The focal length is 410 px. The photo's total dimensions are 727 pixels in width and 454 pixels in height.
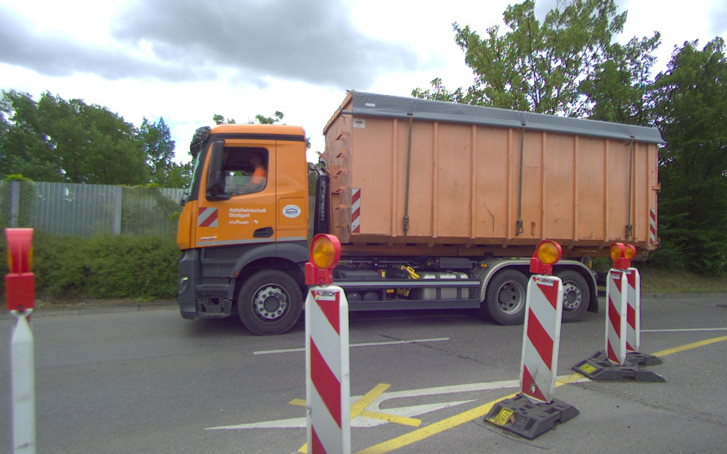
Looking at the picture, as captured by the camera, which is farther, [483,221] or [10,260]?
[10,260]

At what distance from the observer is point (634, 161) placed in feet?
27.9

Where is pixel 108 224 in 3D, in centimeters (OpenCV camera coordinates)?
(-612, -6, 991)

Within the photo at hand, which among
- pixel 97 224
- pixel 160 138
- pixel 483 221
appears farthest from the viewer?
pixel 160 138

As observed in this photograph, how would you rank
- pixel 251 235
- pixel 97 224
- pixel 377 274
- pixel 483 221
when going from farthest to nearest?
pixel 97 224
pixel 483 221
pixel 377 274
pixel 251 235

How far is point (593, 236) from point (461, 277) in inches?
120

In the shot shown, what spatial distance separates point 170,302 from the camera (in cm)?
839

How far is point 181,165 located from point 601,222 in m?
33.6

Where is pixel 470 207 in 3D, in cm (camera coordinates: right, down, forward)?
(191, -33, 737)

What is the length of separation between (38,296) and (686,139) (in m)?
18.3

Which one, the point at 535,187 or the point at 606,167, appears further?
the point at 606,167

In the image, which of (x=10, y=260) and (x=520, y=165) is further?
(x=10, y=260)

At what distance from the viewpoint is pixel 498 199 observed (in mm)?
7509

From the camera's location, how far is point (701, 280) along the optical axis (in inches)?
566

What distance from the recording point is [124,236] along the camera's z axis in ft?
30.4

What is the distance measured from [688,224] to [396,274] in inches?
582

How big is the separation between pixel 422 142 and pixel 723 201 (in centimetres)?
1379

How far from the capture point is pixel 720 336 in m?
6.61

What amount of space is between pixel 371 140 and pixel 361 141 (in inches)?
21.7

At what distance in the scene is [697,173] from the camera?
14.9 meters

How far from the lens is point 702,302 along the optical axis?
417 inches

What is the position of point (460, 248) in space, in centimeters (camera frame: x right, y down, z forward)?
(190, 41, 808)

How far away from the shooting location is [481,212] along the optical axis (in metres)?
7.42
